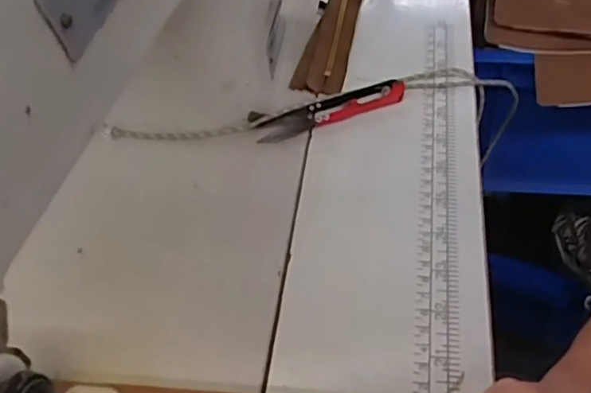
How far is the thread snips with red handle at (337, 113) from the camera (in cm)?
43.2
